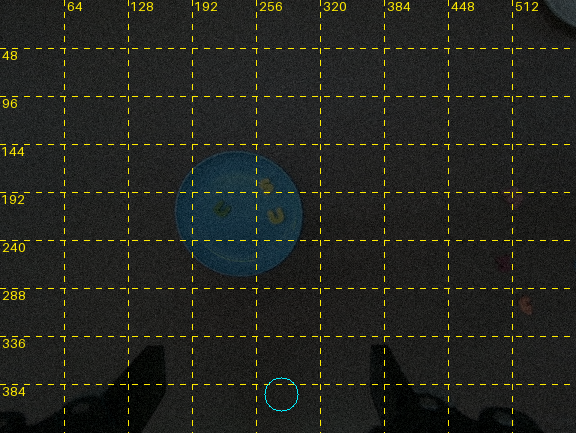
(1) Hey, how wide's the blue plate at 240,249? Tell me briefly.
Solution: Probably around 19.8 cm.
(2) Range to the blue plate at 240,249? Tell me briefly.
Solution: Somewhere near 56.7 cm.
